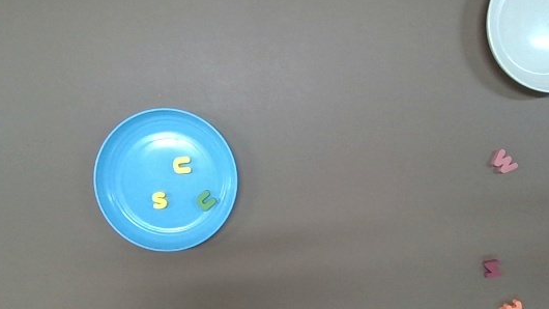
Side to side, the width of the blue plate is about 20 cm.
Relative to the camera, the blue plate sits at a depth of 57 cm.
